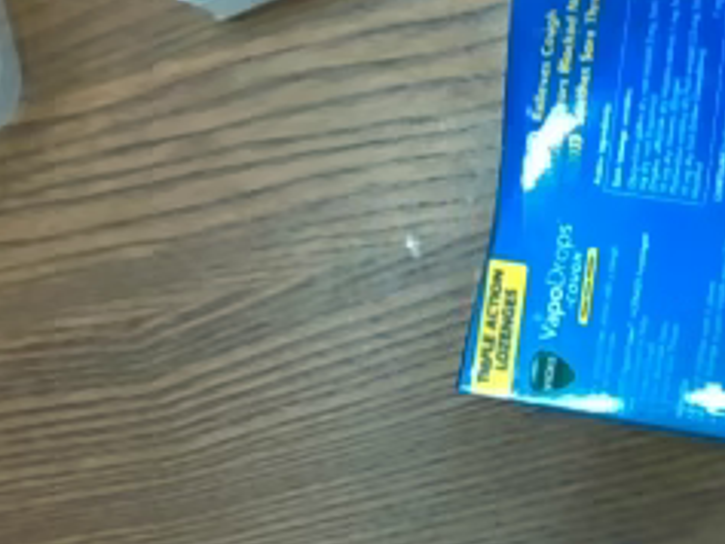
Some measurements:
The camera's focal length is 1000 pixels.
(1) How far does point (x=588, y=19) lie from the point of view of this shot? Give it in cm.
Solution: About 24.2cm.
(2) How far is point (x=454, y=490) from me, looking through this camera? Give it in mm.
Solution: About 287mm.
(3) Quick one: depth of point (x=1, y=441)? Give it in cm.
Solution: About 31.5cm.
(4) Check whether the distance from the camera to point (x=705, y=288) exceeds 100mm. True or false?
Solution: True.
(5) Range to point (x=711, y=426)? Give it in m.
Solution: About 0.241m.
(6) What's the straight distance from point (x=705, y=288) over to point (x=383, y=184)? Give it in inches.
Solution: About 3.7in.
